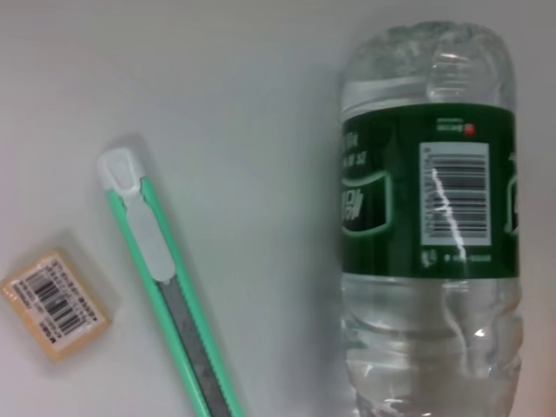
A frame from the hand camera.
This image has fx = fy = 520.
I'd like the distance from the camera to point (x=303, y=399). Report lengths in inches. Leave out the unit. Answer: 7.9
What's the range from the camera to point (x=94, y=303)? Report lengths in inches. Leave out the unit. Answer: 6.9
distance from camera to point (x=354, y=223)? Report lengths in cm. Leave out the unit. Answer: 17.6
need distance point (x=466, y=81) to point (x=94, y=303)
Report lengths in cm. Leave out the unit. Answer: 14.1
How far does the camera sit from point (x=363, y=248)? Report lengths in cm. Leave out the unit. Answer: 17.2
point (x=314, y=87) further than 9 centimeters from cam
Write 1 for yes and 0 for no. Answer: 1
